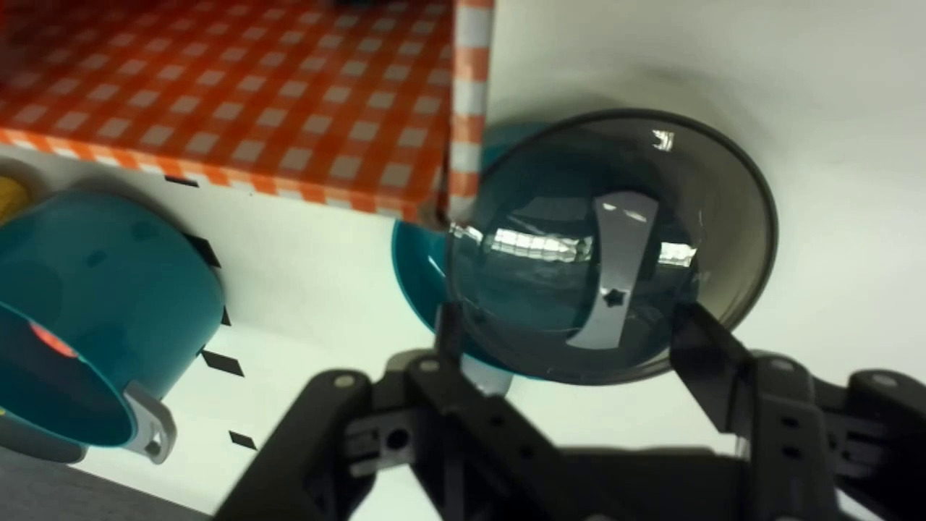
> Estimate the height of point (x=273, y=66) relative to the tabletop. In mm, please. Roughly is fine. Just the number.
59
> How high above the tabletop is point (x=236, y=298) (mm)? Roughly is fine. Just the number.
0
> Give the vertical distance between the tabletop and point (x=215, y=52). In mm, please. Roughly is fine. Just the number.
58
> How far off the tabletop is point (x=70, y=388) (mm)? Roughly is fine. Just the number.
62
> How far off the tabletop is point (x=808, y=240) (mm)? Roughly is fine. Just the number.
0
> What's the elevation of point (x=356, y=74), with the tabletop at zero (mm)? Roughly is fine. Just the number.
56
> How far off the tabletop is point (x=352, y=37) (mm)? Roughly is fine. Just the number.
41
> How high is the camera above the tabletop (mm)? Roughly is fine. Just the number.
177
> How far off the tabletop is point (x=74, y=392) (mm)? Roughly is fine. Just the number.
63
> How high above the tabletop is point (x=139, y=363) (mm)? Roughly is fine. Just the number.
67
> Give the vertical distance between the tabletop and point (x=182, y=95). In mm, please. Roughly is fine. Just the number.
76
